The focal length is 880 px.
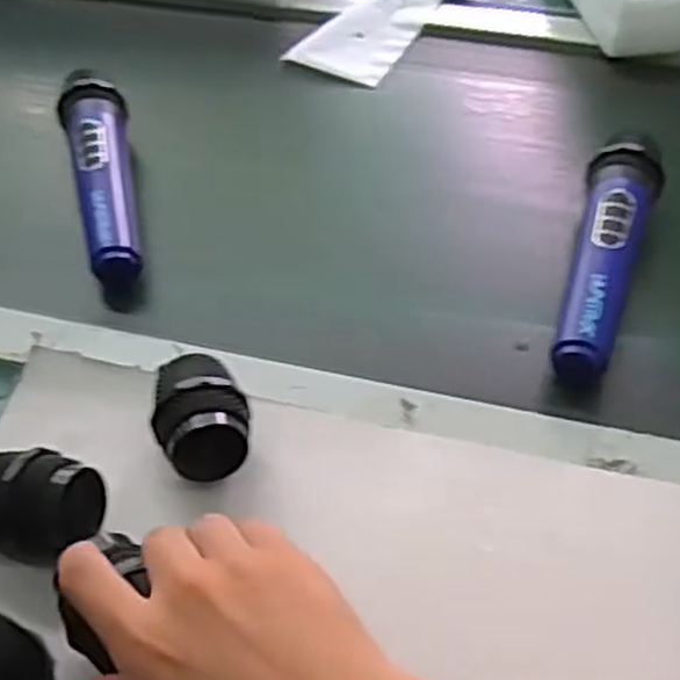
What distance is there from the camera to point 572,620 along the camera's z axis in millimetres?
395

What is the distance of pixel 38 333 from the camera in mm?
525

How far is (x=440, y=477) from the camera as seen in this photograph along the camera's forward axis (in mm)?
443

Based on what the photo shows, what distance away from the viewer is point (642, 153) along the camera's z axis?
1.888 feet

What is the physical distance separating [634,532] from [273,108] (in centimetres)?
46.5

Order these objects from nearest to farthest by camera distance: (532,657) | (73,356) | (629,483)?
1. (532,657)
2. (629,483)
3. (73,356)

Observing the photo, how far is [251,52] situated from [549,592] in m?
0.643

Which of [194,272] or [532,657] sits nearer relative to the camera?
[532,657]

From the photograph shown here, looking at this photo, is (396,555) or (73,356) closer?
(396,555)

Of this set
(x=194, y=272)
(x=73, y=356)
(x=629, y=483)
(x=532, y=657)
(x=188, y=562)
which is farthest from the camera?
(x=194, y=272)

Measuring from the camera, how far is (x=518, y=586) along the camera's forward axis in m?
0.406

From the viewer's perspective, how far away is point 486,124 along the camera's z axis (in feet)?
2.397

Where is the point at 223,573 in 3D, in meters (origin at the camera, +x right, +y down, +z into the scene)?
(-0.040, 0.080, 0.295)

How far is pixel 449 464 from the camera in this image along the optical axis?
0.448m

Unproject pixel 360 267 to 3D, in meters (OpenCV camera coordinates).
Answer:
(0.016, -0.053, 0.674)

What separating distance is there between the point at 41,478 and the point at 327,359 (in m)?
0.258

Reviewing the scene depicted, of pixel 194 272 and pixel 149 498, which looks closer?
pixel 149 498

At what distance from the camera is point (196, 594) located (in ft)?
0.951

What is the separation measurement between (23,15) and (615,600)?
76.9 centimetres

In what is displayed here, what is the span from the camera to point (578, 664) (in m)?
0.382

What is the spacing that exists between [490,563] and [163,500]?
16.2cm

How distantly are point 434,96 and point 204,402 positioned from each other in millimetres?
408

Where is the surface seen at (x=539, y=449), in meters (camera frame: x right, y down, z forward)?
(0.104, 0.058, 0.457)
